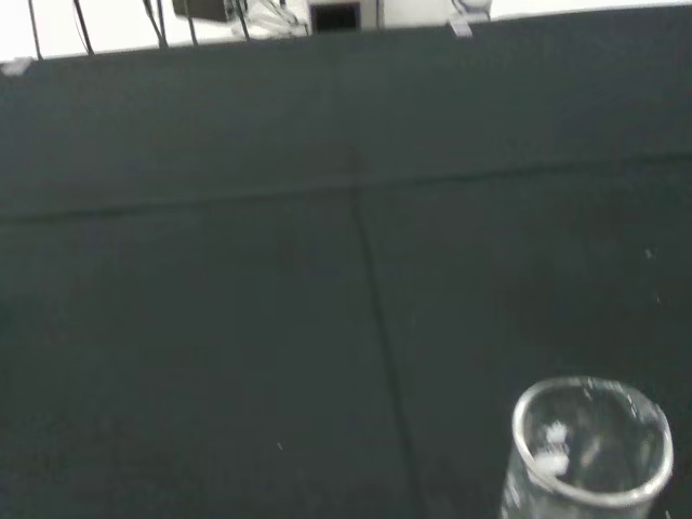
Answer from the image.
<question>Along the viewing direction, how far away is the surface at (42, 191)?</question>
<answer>Depth: 19.9 in.</answer>
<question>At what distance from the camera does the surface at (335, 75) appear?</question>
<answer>The surface at (335, 75) sits about 25.8 in away.</answer>
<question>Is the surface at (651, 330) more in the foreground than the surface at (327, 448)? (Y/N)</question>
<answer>N.</answer>
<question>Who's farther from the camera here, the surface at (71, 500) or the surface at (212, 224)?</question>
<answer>It's the surface at (212, 224).</answer>
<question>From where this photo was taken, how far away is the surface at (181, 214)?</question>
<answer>It's roughly 18.8 in from the lens.</answer>
